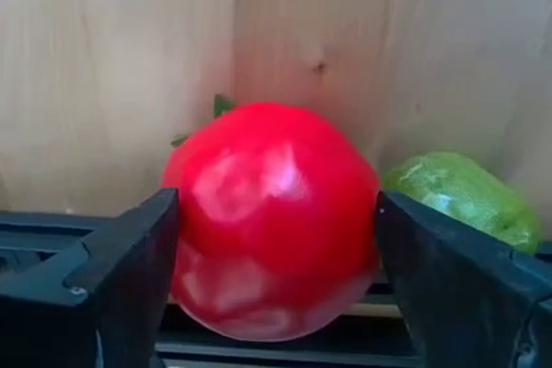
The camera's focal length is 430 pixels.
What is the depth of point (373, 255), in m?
0.110
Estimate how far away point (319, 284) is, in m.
0.104
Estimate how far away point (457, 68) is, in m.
0.147
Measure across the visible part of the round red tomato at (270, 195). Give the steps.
Physical size ≈ 6.3 cm
Endpoints: (270, 102), (270, 340)
Size in the image = 340 − 102 = 238 px
